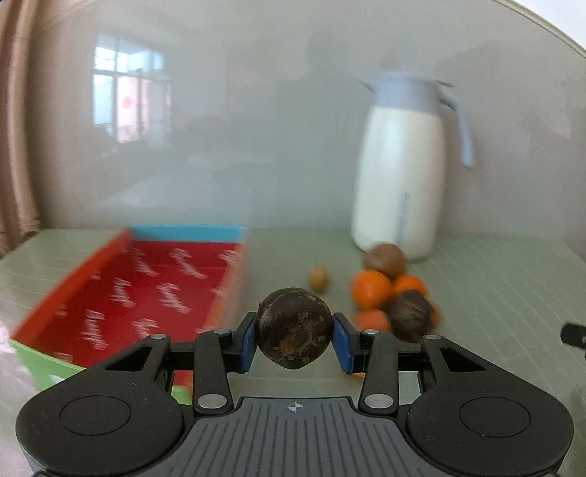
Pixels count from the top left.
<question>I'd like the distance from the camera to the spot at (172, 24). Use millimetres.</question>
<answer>372 mm</answer>
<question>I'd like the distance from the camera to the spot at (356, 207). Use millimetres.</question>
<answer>407 mm</answer>
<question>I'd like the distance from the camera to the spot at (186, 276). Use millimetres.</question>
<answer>332 mm</answer>
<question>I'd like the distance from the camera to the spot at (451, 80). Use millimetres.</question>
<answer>390 mm</answer>
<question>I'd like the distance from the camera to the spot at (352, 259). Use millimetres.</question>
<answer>390 mm</answer>
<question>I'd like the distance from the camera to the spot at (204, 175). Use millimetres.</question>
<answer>478 mm</answer>
